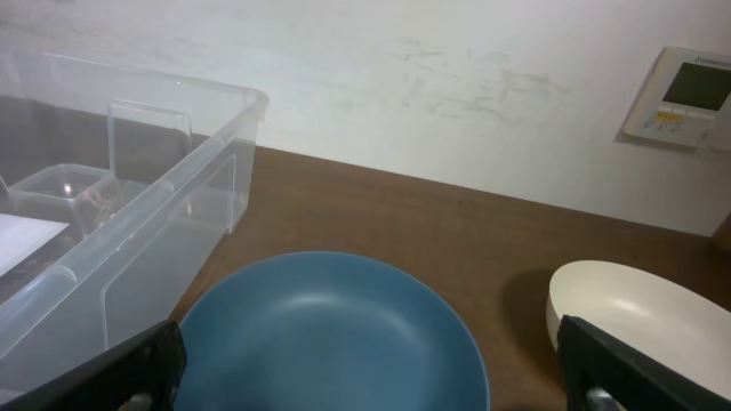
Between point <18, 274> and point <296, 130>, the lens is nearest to point <18, 274>.
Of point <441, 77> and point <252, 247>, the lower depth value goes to point <252, 247>.
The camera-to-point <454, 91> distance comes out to fifty-five centimetres.
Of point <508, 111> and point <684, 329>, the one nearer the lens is point <684, 329>.
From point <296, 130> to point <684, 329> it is fifty-five centimetres.
